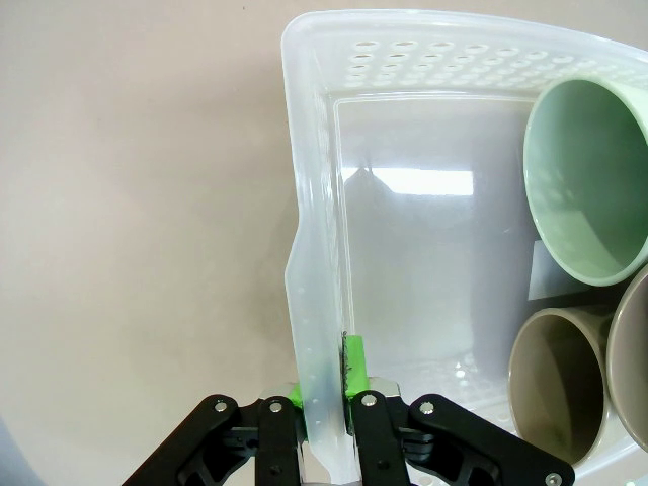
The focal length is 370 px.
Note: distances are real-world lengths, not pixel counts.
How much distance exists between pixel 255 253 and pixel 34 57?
0.655 feet

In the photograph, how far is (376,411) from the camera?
0.336 feet

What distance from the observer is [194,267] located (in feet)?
0.643

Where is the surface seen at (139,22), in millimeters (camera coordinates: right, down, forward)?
(-101, -124, 157)

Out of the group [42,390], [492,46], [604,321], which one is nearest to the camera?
[492,46]

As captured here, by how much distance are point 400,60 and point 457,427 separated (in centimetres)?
12.8

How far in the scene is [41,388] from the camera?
0.233m

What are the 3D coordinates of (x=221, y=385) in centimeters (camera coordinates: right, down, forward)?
(-6.5, 8.8, 21.8)

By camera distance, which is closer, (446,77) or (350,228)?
(446,77)

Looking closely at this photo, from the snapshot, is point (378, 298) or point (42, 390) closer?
point (378, 298)

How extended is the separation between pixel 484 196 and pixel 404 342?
9.2cm

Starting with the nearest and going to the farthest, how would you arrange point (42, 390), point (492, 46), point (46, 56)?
point (492, 46) < point (46, 56) < point (42, 390)

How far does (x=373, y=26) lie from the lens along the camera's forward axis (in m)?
0.095

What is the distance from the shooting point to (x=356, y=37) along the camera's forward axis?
10.2cm

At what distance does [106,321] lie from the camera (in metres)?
0.209

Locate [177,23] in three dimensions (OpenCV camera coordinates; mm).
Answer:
(-77, -118, 158)

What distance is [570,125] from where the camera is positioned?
146 millimetres

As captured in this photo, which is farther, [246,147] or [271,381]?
[271,381]

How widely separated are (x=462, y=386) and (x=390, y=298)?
0.265ft

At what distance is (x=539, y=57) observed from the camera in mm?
114

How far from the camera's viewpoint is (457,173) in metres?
0.178

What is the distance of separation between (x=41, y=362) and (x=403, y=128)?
31.3 centimetres

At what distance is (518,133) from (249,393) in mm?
222
